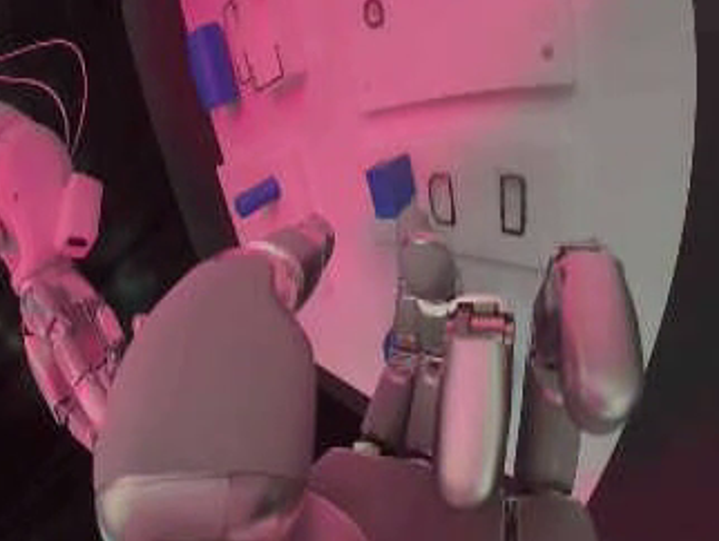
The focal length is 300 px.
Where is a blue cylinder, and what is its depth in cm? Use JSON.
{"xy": [213, 65], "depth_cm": 22.1}
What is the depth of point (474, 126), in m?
0.126
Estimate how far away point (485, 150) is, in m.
0.127
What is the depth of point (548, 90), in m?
0.096
